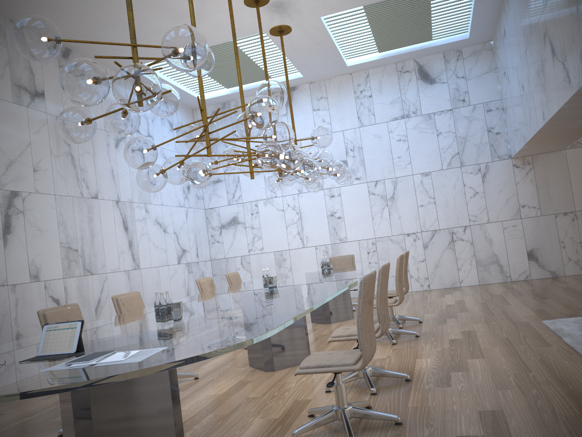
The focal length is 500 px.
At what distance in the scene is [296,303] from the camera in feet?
11.6

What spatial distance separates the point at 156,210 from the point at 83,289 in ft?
8.98

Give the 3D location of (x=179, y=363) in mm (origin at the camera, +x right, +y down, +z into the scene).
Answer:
(-434, 567, 1968)

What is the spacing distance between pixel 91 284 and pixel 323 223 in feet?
17.4

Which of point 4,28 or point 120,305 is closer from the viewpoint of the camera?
point 120,305

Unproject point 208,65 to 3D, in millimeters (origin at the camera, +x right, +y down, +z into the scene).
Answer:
(-663, -1229, 4043)

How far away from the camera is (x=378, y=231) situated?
437 inches

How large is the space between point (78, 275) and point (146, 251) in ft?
6.37

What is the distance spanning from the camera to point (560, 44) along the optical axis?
579 centimetres

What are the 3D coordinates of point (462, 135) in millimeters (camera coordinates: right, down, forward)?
(3625, -1761, 10662)

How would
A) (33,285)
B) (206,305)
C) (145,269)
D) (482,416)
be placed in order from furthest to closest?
(145,269) > (33,285) > (206,305) > (482,416)

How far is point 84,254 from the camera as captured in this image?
7.96 m

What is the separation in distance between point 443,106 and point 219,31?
5091 millimetres

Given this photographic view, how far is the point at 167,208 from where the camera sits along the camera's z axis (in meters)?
10.6

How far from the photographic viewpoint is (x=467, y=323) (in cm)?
643

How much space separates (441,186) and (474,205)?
776mm

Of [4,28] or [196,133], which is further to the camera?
[4,28]

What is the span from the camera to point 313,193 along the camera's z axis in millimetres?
11553

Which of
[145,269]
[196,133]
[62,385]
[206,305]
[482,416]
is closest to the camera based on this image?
[62,385]

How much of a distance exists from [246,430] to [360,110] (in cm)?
888

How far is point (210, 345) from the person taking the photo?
7.36 feet

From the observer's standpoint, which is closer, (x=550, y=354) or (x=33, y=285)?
(x=550, y=354)

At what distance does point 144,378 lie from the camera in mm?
2698
